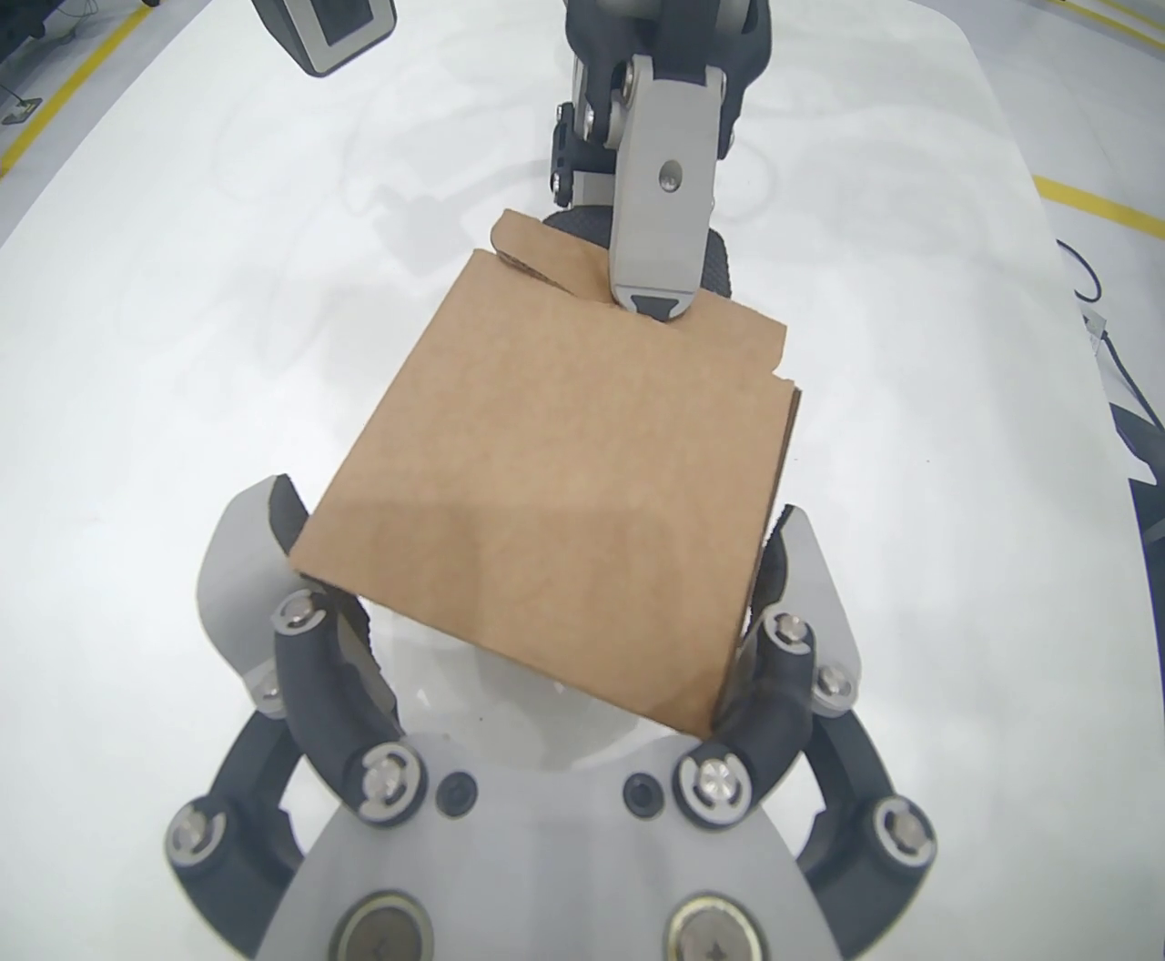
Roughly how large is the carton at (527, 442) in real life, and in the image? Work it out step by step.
Real span ≈ 8.7 cm
Endpoints: (390, 385), (761, 539)
Apparent span = √((761 − 390)² + (539 − 385)²) = 402 px
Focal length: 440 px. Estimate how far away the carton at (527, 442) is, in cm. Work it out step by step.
Distance from the camera = focal length × real span ÷ apparent span = 440 × 8.7 ÷ 402 = 9.5 cm
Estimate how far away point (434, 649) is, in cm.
14.8
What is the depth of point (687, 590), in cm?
8.8
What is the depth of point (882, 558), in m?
0.169
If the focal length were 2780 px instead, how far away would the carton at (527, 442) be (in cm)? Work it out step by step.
Distance from the camera = focal length × real span ÷ apparent span = 2780 × 8.7 ÷ 402 = 60.2 cm
